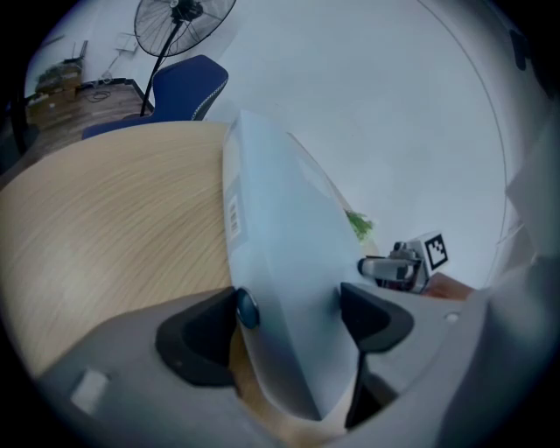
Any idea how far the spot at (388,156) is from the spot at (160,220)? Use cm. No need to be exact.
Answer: Straight line: 90 centimeters.
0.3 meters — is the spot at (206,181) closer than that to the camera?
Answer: yes
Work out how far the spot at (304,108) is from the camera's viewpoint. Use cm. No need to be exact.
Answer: 57 centimeters from the camera.
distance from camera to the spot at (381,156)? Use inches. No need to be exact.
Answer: 23 inches or so.
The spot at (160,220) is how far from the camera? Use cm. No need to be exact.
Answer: Looks like 10 centimeters.
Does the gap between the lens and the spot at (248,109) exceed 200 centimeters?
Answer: no
